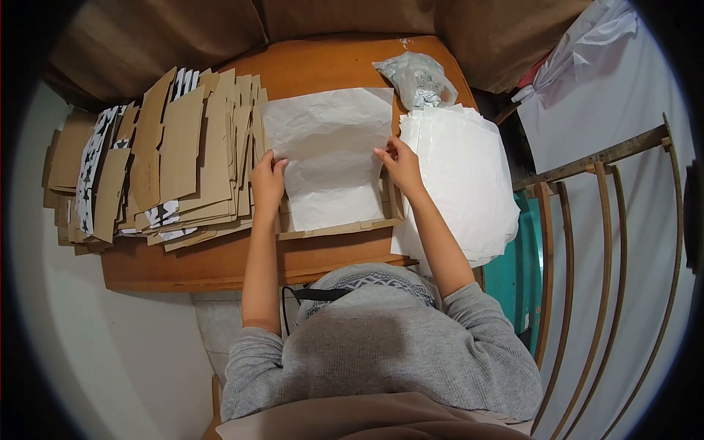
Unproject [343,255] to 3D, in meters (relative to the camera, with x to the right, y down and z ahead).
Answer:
(-0.034, 0.090, 0.537)

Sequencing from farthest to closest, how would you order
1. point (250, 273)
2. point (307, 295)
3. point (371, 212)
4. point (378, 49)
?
point (378, 49) > point (371, 212) > point (307, 295) > point (250, 273)

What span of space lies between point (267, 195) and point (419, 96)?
1.586 ft

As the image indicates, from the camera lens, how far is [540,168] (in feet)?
2.148

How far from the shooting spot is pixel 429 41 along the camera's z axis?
60.6 cm

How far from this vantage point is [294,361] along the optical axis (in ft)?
0.661

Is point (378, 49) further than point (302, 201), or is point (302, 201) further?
point (378, 49)

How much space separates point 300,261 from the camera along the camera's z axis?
1.724 ft

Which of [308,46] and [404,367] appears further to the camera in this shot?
[308,46]

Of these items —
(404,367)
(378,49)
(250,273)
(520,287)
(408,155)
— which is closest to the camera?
(404,367)

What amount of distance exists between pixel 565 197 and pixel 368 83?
2.521 ft

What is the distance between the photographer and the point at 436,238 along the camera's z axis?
0.376m

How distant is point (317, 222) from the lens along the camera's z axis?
0.516 m

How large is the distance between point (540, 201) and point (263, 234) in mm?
727

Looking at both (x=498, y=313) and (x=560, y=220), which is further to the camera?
(x=560, y=220)

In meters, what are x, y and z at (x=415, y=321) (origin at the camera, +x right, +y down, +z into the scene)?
(0.068, 0.121, 0.238)

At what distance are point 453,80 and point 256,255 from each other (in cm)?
72.7

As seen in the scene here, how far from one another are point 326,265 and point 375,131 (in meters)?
0.328

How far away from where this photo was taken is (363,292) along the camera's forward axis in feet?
1.117

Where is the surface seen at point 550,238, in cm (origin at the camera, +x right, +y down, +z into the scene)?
(59.3, 6.6, 50.2)

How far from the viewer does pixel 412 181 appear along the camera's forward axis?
1.262 ft

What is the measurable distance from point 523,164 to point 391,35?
1.378m

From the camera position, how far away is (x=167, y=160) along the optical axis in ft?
1.173
